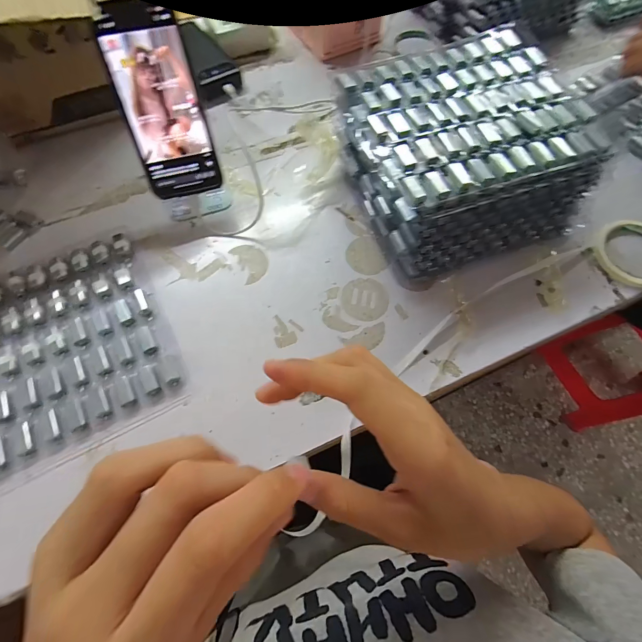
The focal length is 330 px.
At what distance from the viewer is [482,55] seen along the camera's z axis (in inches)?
15.50

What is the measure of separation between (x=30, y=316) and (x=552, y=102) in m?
0.607

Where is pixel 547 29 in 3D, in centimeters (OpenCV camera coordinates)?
(38.1, -49.0, 55.9)

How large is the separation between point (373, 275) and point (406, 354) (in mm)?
103

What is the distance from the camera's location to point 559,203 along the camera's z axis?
1.243ft

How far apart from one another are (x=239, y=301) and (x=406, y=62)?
341mm

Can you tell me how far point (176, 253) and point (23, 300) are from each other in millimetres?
165

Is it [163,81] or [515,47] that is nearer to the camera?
[163,81]

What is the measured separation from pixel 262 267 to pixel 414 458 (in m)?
0.310

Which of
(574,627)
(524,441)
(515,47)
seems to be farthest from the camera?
(524,441)

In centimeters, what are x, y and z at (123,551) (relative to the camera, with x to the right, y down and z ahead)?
(-5.8, 6.8, 9.8)

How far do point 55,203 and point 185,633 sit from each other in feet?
1.629

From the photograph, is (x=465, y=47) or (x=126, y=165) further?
(x=126, y=165)

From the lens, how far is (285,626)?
226 millimetres

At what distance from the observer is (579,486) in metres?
0.980

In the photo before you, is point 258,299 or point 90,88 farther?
point 90,88

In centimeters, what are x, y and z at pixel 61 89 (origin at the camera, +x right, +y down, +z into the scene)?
(-32.9, -29.4, 42.2)

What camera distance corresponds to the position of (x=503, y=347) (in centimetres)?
36.5

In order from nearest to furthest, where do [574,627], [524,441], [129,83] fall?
[574,627] < [129,83] < [524,441]

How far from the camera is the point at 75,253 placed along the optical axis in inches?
14.94

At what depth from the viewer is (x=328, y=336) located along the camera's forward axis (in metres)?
0.367

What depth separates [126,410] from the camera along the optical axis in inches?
12.87

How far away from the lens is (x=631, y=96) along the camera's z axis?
0.505 metres
